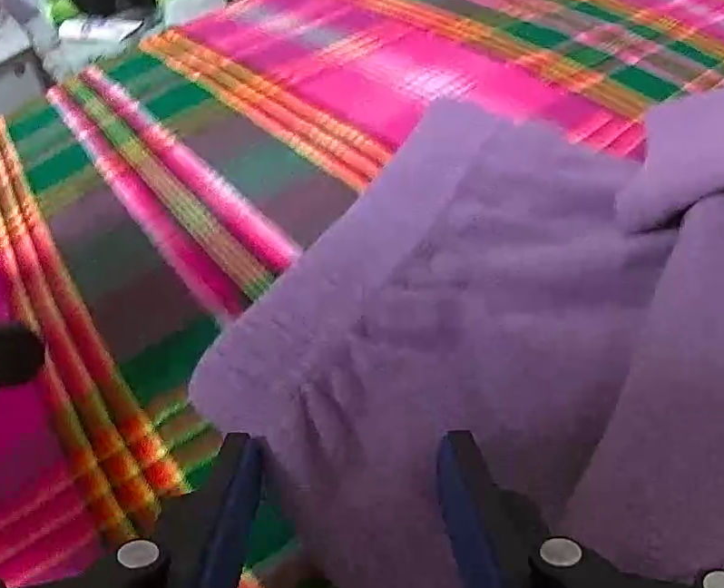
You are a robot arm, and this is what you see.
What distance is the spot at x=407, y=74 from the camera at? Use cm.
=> 28.0 cm
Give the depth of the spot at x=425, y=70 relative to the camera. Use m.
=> 0.283 m
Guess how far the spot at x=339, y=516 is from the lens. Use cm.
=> 12.1 cm
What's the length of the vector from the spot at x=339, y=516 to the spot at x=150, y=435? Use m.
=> 0.069 m
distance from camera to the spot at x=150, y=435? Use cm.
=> 15.6 cm
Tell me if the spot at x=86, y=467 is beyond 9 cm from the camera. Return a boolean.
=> true
